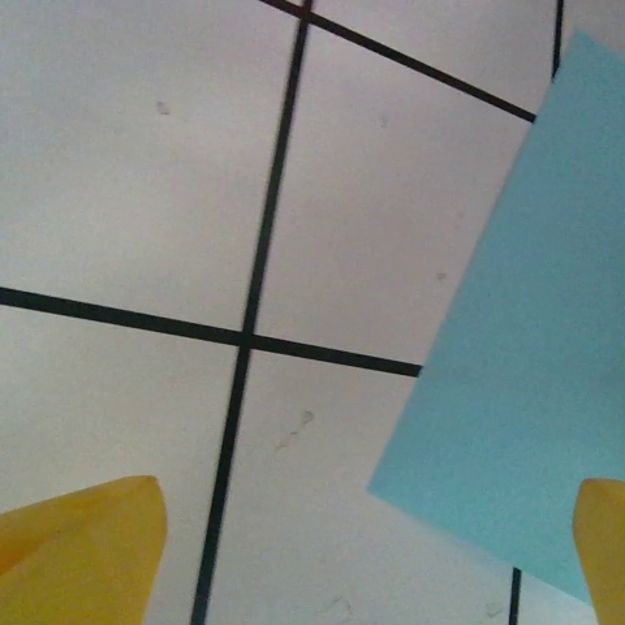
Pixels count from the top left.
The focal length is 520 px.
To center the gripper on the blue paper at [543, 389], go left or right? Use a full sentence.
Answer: With the gripper as reference, the blue paper at [543, 389] sits to the right.
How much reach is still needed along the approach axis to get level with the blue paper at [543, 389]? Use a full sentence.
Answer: Along where the gripper points, the separation between its tips and the blue paper at [543, 389] is 8.1 centimetres.
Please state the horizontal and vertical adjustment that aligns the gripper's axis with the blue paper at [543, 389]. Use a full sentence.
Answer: In the tool frame, pointing the fingers straight at the blue paper at [543, 389] calls for a shift of 6.2 centimetres right and 3.1 centimetres down.
